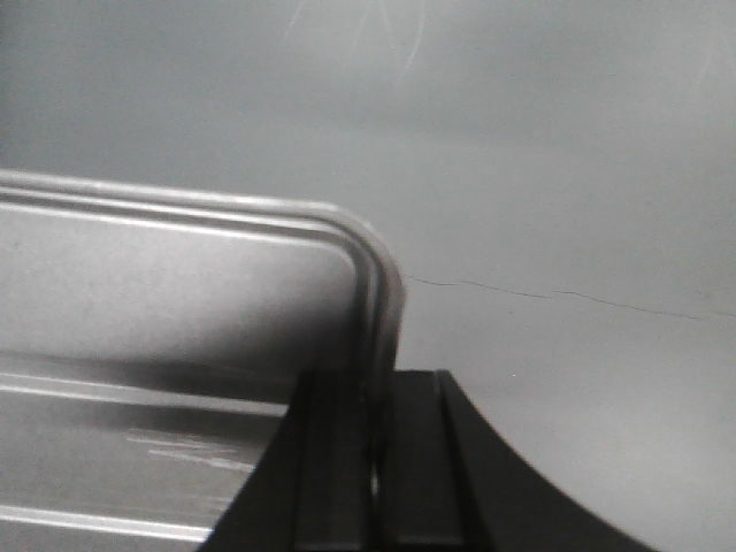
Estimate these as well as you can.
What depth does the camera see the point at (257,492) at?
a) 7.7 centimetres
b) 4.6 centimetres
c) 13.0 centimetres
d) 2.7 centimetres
a)

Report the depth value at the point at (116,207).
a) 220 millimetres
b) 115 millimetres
b)

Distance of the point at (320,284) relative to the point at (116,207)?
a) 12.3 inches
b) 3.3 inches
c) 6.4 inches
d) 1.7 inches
d)

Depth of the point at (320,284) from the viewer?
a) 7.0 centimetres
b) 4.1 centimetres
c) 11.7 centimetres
c)

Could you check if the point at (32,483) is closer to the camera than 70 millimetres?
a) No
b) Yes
a)

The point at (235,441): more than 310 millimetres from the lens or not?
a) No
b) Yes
a)

